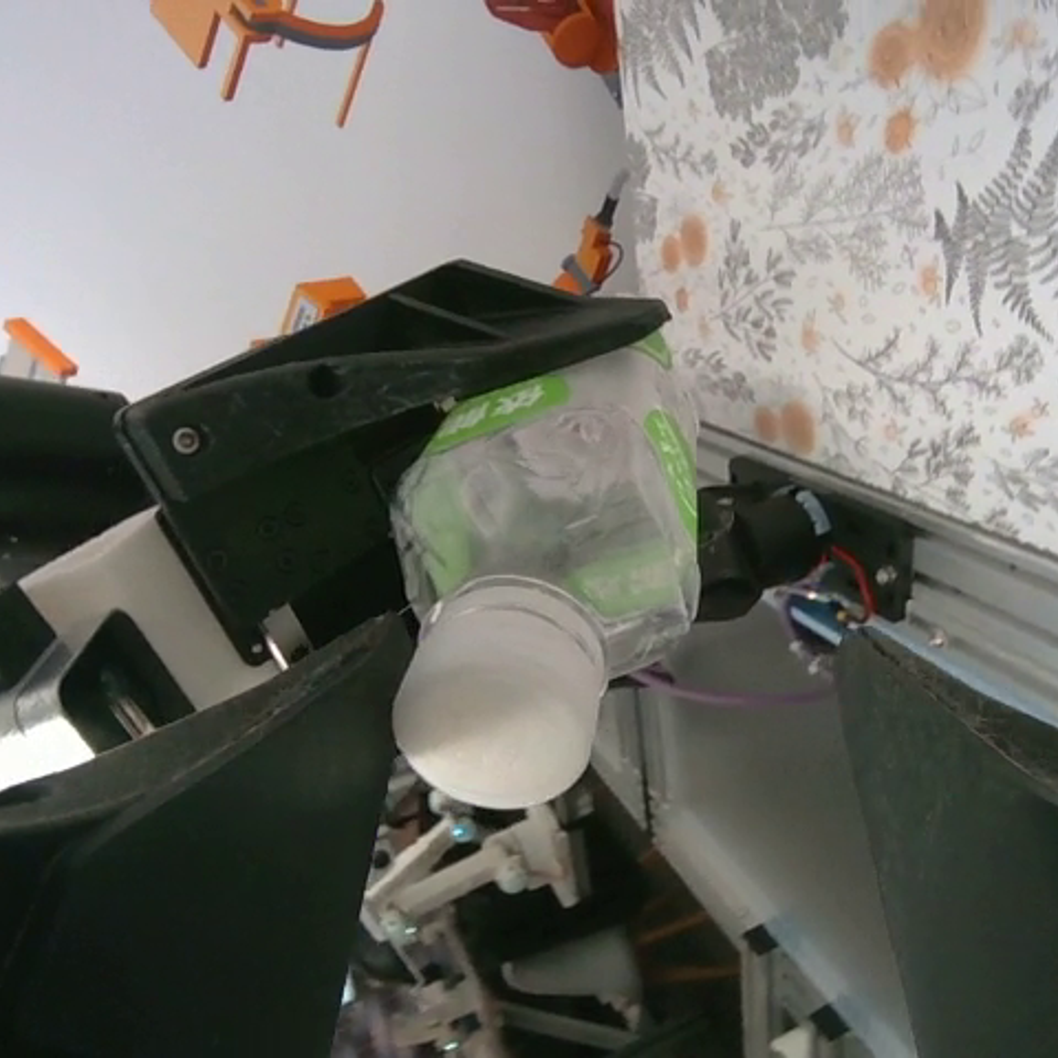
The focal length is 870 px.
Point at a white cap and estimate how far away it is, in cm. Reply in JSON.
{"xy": [505, 677], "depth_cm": 13.1}
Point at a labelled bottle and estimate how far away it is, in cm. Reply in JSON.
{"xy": [545, 516], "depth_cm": 16.8}
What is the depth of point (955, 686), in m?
0.110
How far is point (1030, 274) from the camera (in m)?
0.417
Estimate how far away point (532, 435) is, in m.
0.178
